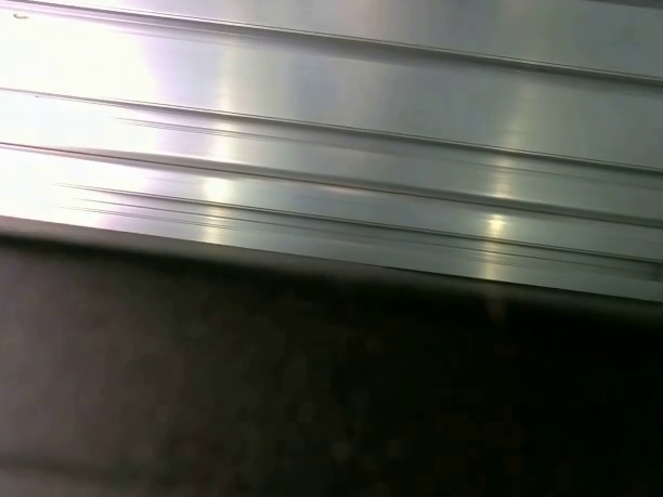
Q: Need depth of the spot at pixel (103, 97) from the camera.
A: About 196 millimetres
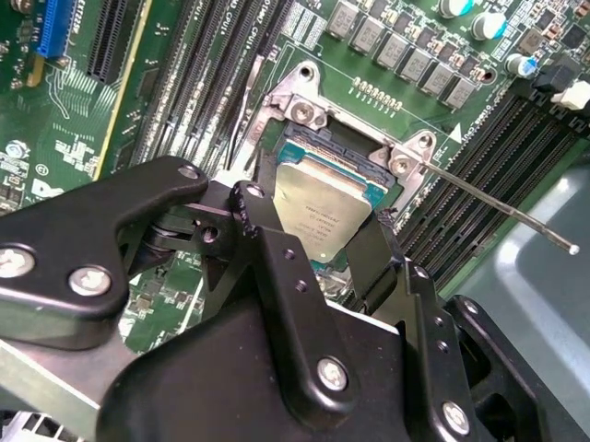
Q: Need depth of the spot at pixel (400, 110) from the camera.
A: About 144 millimetres
